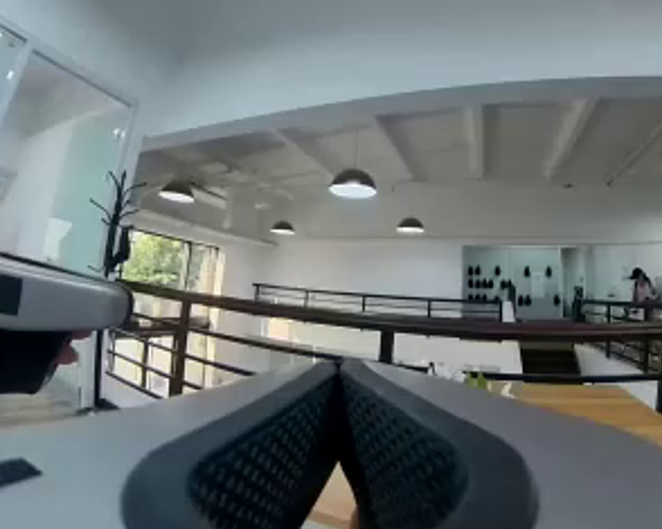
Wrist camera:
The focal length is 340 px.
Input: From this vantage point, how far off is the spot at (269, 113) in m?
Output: 1.96 m
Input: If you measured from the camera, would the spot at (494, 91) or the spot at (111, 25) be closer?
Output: The spot at (494, 91)
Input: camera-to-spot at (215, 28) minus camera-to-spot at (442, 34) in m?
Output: 0.84 m
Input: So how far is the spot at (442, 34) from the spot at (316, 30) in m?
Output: 0.87 m
